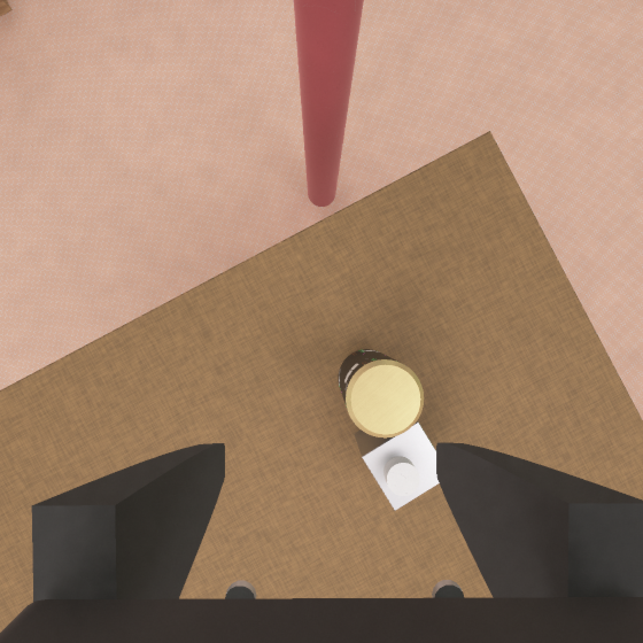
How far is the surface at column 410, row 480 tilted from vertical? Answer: ~90 degrees
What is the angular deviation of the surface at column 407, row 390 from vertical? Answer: ~90 degrees
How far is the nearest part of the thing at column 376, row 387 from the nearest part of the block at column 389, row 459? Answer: ~0.6 inches
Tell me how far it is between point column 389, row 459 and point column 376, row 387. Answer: ~3.7 inches
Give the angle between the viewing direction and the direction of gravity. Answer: ~1 degree
